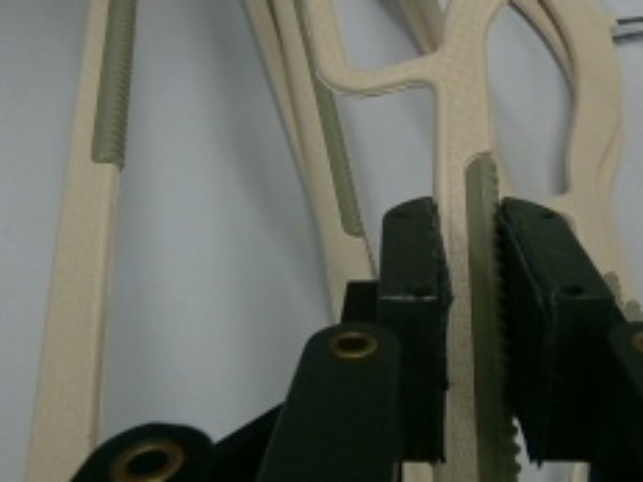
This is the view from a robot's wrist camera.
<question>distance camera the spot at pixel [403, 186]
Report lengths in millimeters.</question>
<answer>193</answer>
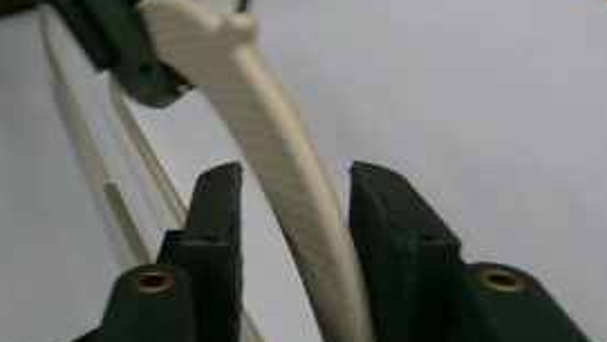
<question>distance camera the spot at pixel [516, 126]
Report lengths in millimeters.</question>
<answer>293</answer>
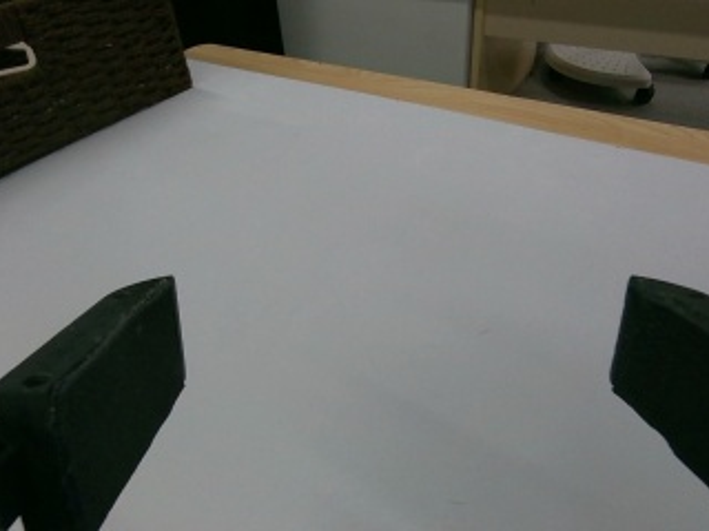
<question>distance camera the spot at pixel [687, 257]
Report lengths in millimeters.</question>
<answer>277</answer>
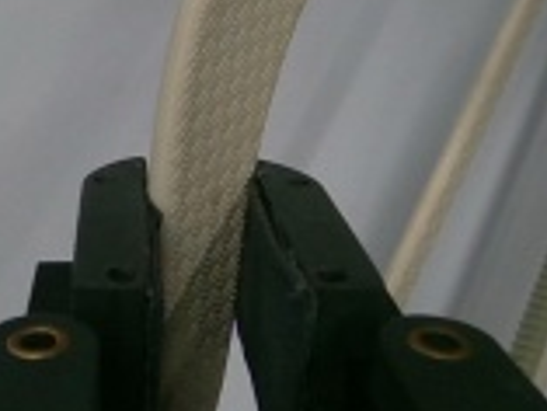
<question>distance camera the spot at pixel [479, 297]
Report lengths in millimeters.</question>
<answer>190</answer>
